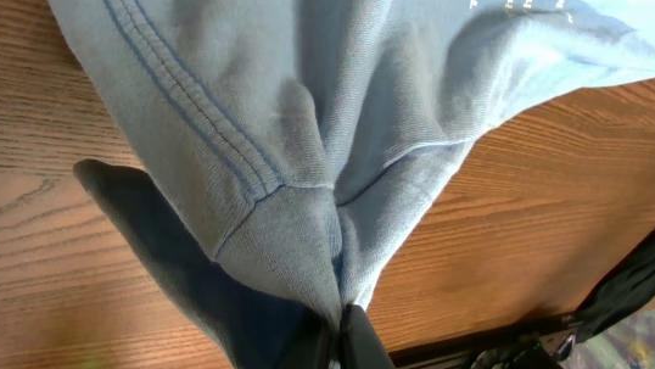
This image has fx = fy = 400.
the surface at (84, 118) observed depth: 18 centimetres
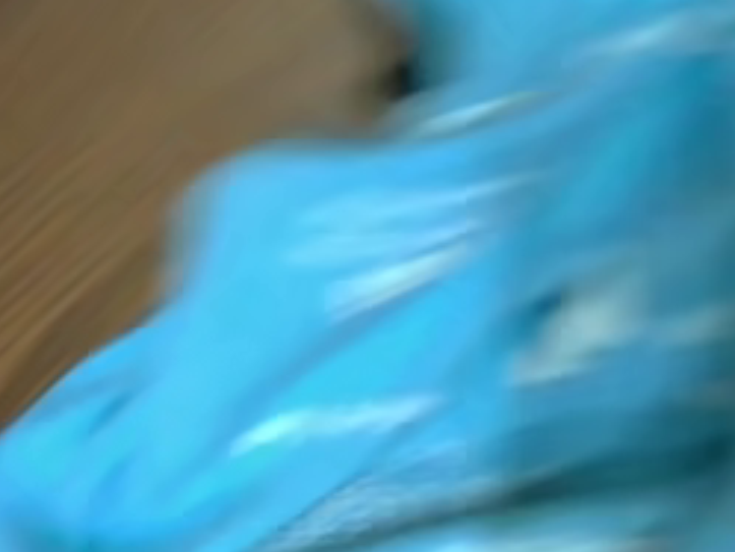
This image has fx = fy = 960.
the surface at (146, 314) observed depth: 32 centimetres
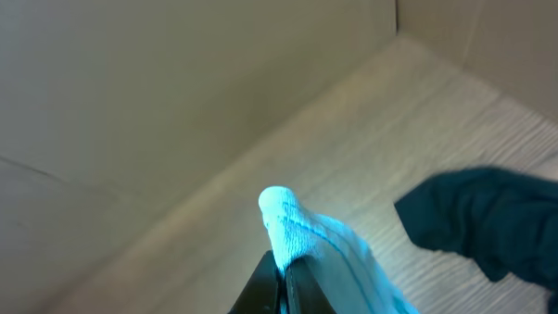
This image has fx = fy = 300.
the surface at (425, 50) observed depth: 63 centimetres
